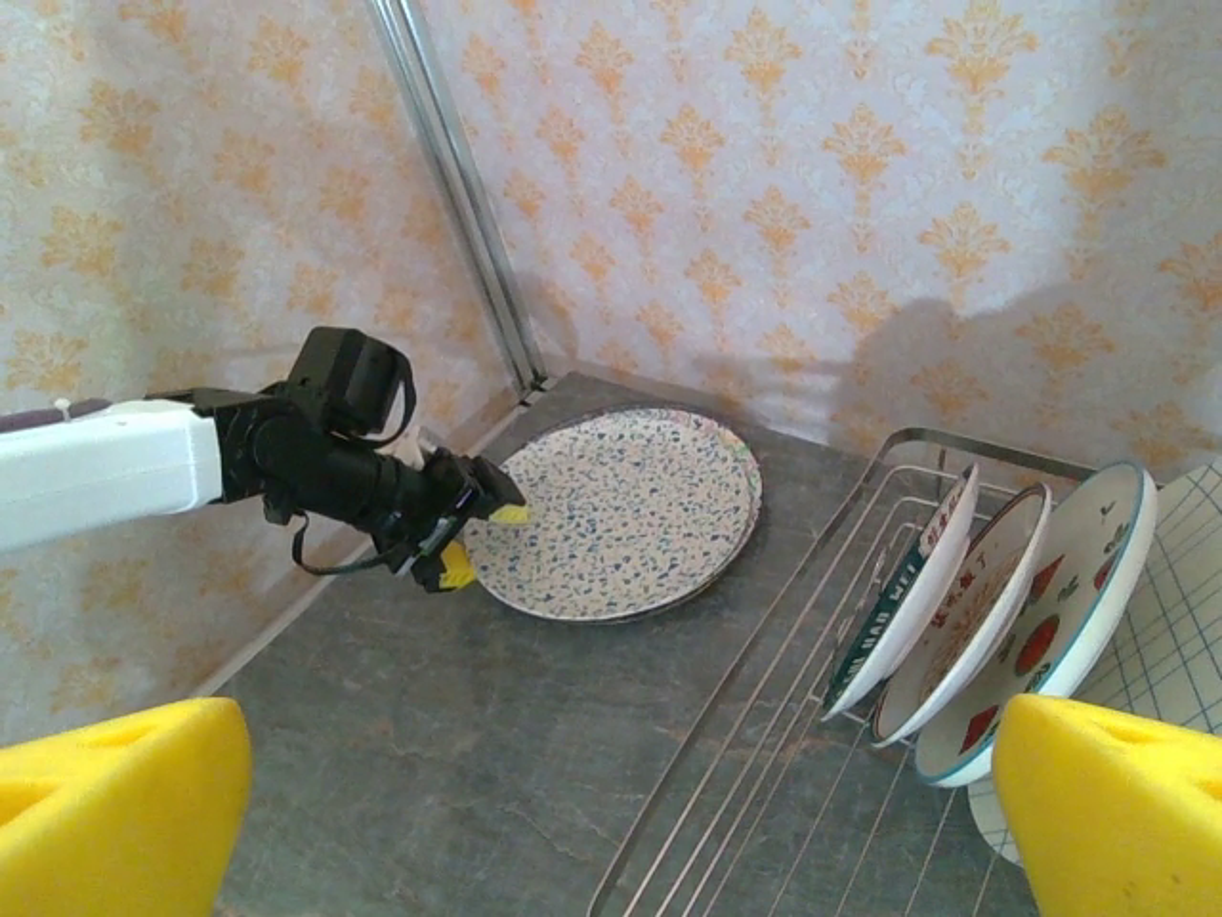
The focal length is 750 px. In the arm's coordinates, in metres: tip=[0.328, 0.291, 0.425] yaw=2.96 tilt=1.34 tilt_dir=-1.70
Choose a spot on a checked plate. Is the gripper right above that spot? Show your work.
Checked plate: at (1190, 574)
Spot straight below the gripper: below the picture
Gap right in the picture ≈ 0.238 m
Gap up in the picture ≈ 0.201 m
Picture right, in the arm's axes = (cos(yaw), sin(yaw)) = (cos(2.96), sin(2.96)) = (-0.984, 0.181)
Picture up, in the arm's axes = (-sin(yaw), cos(yaw)) = (-0.181, -0.984)
Move = gap right · picture right + gap up · picture up = 0.238 · (-0.984, 0.181) + 0.201 · (-0.181, -0.984) = (-0.271, -0.155) m
Target = tip + move = (0.328, 0.291) + (-0.271, -0.155) = (0.057, 0.136) m
Distance to move = √((-0.271)² + (-0.155)²) = 0.312 m
Lined up (within 0.02 m)? 0.312 ≥ 0.02, so no
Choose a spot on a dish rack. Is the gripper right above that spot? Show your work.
Dish rack: at (764, 757)
Spot straight below the gripper: below the picture
Gap right in the picture ≈ 0.009 m
Gap up in the picture ≈ 0.206 m
Picture right, in the arm's axes = (cos(yaw), sin(yaw)) = (cos(2.96), sin(2.96)) = (-0.984, 0.181)
Picture up, in the arm's axes = (-sin(yaw), cos(yaw)) = (-0.181, -0.984)
Move = gap right · picture right + gap up · picture up = 0.009 · (-0.984, 0.181) + 0.206 · (-0.181, -0.984) = (-0.046, -0.201) m
Target = tip + move = (0.328, 0.291) + (-0.046, -0.201) = (0.282, 0.090) m
Distance to move = √((-0.046)² + (-0.201)²) = 0.206 m
Lined up (within 0.02 m)? 0.206 ≥ 0.02, so no
